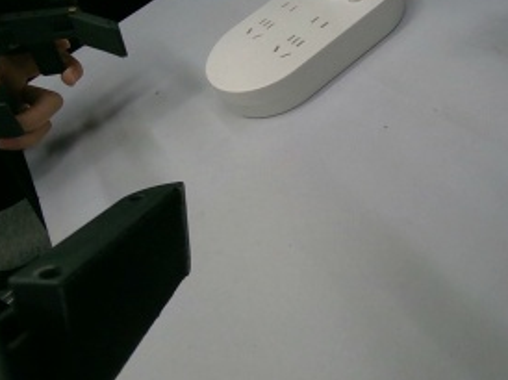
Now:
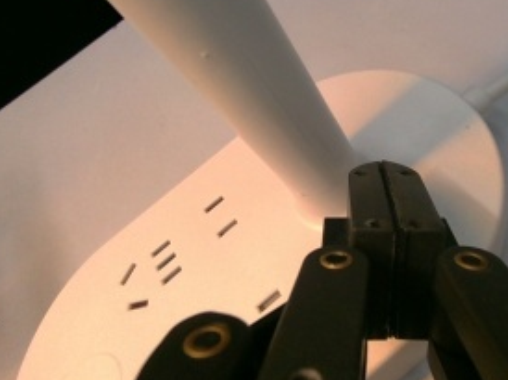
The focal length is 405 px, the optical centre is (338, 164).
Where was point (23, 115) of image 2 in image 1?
[135, 23]
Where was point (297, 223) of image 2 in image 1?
[324, 0]
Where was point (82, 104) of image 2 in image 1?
[178, 11]
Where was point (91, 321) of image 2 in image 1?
[237, 45]
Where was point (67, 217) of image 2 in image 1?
[187, 52]
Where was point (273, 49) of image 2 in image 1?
out of view
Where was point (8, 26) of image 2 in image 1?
out of view
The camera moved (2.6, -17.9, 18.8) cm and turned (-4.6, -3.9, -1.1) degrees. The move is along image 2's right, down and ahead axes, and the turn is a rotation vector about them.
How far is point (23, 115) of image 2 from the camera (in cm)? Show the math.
Same point in image 1: (135, 23)
Lens distortion: small
With the camera's turn undone = (135, 23) rotated by (4.6, 3.9, 1.1) degrees = (166, -13)
Shift in x = 166 - 23 = 143 px
Pixels from centre = 166 - 338 = -172 px
Depth = (focal length * move right - pixels from centre * move ahead) / shift = (405 * 2.6 - (-172) * 18.8) / 143 = (1053 - (-3233.6)) / 143 = 4286.6 / 143 = 30.0 cm
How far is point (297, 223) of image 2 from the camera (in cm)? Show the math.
Same point in image 1: (324, 0)
Lens distortion: small
With the camera's turn undone = (324, 0) rotated by (4.6, 3.9, 1.1) degrees = (355, -39)
Shift in y = -39 - 223 = -262 px
Pixels from centre = -39 - 164 = -203 px
Depth = (focal length * move down - pixels from centre * move ahead) / shift = (405 * (-17.9) - (-203) * 18.8) / (-262) = (-7249.5 - (-3816.4)) / (-262) = -3433.1 / (-262) = 13.1 cm
